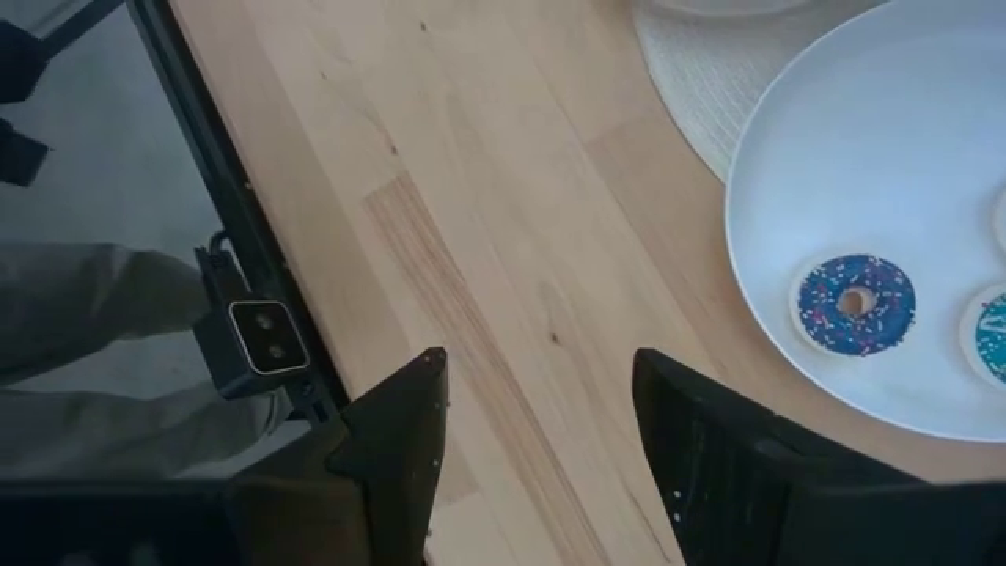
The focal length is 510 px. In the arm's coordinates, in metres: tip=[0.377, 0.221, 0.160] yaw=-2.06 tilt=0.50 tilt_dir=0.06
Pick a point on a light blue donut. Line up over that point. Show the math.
Light blue donut: at (987, 334)
Spot straight below the gripper: (609, 335)
Gap right in the image ≈ 0.159 m
Gap up in the image ≈ 0.004 m
Image right, in the arm's axes = (cos(yaw), sin(yaw)) = (cos(-2.06), sin(-2.06)) = (-0.470, -0.883)
Image up, in the arm's axes = (-sin(yaw), cos(yaw)) = (0.883, -0.470)
Move = gap right × image right + gap up × image up = 0.159 × (-0.470, -0.883) + 0.004 × (0.883, -0.470) = (-0.071, -0.142) m
Target = tip + move = (0.377, 0.221) + (-0.071, -0.142) = (0.306, 0.079) m
Length of the move = √((-0.071)² + (-0.142)²) = 0.159 m
Lined up before moving (within 0.02 m)? 0.159 ≥ 0.02, so no
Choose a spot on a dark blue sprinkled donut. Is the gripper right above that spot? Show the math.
Dark blue sprinkled donut: at (855, 305)
Spot straight below the gripper: (609, 335)
Gap right in the image ≈ 0.111 m
Gap up in the image ≈ 0.016 m
Image right, in the arm's axes = (cos(yaw), sin(yaw)) = (cos(-2.06), sin(-2.06)) = (-0.470, -0.883)
Image up, in the arm's axes = (-sin(yaw), cos(yaw)) = (0.883, -0.470)
Move = gap right × image right + gap up × image up = 0.111 × (-0.470, -0.883) + 0.016 × (0.883, -0.470) = (-0.038, -0.106) m
Target = tip + move = (0.377, 0.221) + (-0.038, -0.106) = (0.339, 0.115) m
Length of the move = √((-0.038)² + (-0.106)²) = 0.113 m
Lined up (within 0.02 m)? 0.113 ≥ 0.02, so no
